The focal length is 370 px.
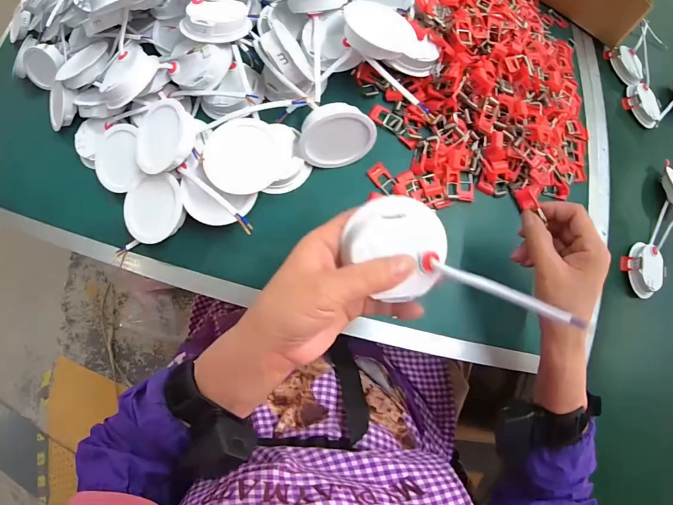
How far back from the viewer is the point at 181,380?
0.239 meters

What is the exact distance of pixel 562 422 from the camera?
0.258m

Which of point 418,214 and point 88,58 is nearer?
point 418,214

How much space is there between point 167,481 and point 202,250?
0.723 ft

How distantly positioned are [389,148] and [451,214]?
92 mm

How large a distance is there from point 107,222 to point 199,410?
0.224m

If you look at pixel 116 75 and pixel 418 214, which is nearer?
pixel 418 214

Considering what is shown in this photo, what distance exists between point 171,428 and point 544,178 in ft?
1.379

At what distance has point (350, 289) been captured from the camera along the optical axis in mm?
213

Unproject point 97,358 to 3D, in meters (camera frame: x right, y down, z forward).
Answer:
(-0.813, 0.380, 1.042)

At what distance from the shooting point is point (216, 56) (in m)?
0.300

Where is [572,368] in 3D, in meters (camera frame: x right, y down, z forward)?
(0.196, 0.093, 0.245)

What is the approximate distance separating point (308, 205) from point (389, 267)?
153 mm

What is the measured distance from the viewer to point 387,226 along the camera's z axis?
225 mm

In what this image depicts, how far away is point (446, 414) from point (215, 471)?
29.9cm

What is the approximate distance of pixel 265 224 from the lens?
1.136 feet

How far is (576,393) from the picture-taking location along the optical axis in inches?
9.83

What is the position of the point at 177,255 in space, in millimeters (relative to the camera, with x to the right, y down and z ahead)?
(-157, 4, 341)

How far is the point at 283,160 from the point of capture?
334 mm

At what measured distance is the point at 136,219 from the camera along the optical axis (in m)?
0.322
